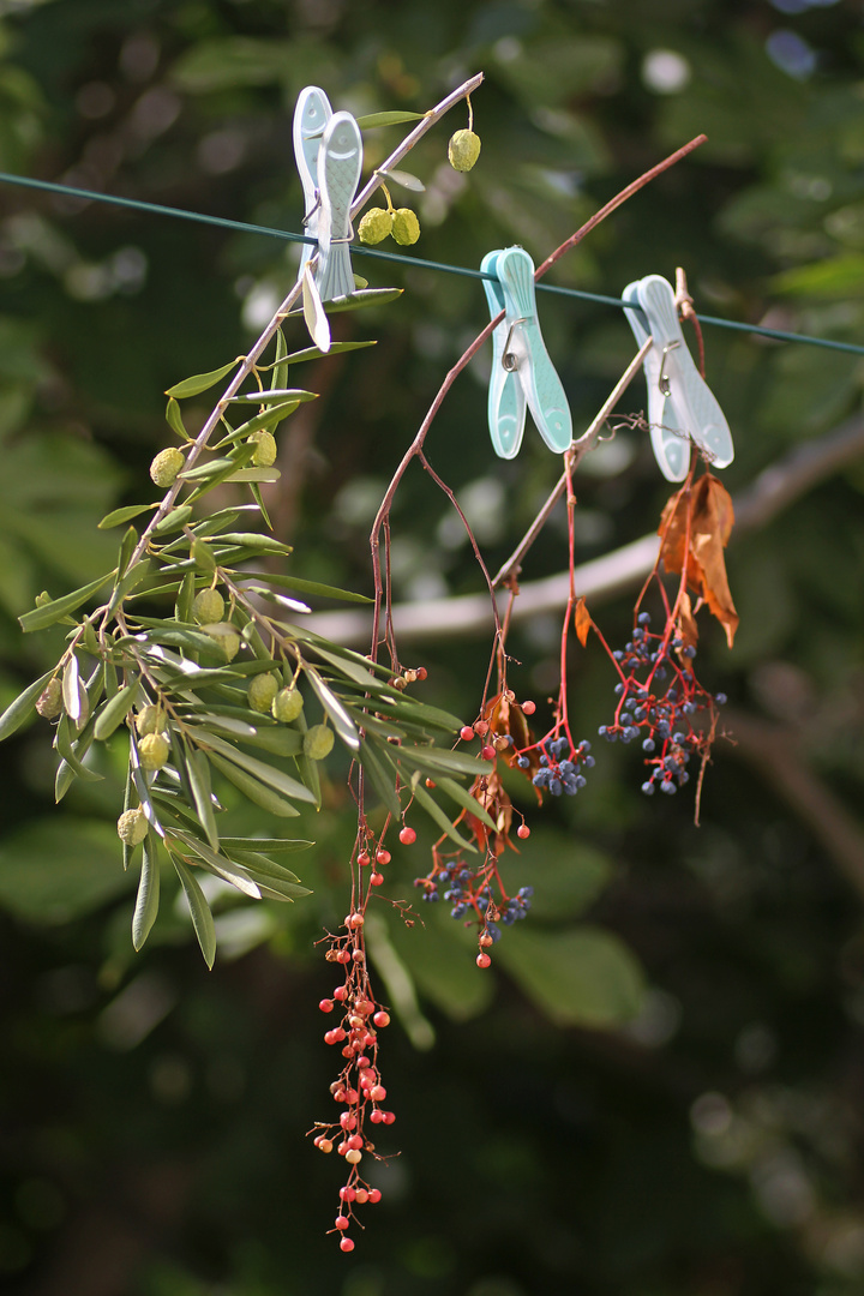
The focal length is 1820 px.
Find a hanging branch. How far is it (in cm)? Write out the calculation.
Position in the image: (462, 365)
Endpoints: (373, 657), (700, 135)
Size in the image = sqrt((700 - 373)**2 + (657 - 135)**2) = 616 px
True size ~ 20.9 cm
Distance from the camera = focal length * true size / size in the image = 1820 * 20.9 / 616 = 61.8 cm
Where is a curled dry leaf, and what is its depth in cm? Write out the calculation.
Position in the image: (703, 545)
Endpoints: (690, 487), (730, 647)
Size in the image = sqrt((730 - 690)**2 + (647 - 487)**2) = 165 px
True size ~ 6.0 cm
Distance from the camera = focal length * true size / size in the image = 1820 * 6.0 / 165 = 66.2 cm
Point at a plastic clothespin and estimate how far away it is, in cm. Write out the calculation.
Position in the image: (522, 359)
Endpoints: (507, 247), (556, 453)
Size in the image = sqrt((556 - 507)**2 + (453 - 247)**2) = 212 px
True size ~ 7.4 cm
Distance from the camera = focal length * true size / size in the image = 1820 * 7.4 / 212 = 63.5 cm
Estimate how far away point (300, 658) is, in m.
0.567
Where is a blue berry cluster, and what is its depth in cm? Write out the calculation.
Position in the image: (659, 706)
Endpoints: (647, 612), (669, 792)
Size in the image = sqrt((669 - 647)**2 + (792 - 612)**2) = 181 px
True size ~ 6.4 cm
Distance from the camera = focal length * true size / size in the image = 1820 * 6.4 / 181 = 64.4 cm
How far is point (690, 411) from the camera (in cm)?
69.0
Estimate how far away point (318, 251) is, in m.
0.612
